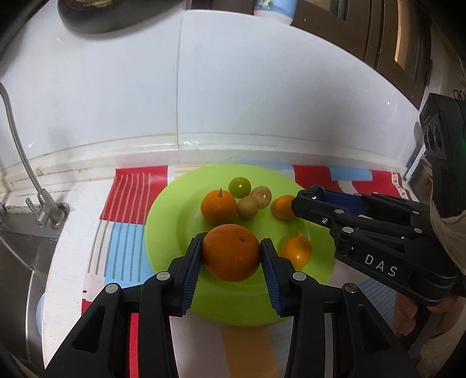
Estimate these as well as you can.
From the camera's viewpoint, the farther of the green round fruit seen at (240, 185) and the orange seen at (230, 247) is the green round fruit.
Relative to the camera, the green plate seen at (175, 219) sits at a depth of 7.7 in.
The orange seen at (230, 247) is roughly 1.4 in across.
The distance separating the orange seen at (230, 247) and the green round fruit seen at (240, 185) is roughly 5.3 in.
